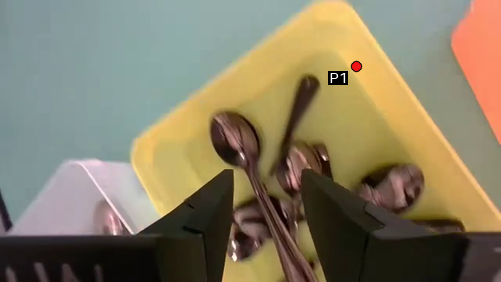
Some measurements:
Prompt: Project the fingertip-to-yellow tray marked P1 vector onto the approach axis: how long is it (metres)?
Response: Roughly 0.111 m.

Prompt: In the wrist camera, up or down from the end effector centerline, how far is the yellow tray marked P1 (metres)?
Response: Up 0.040 m.

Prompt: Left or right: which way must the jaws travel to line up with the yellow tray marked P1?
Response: Right.

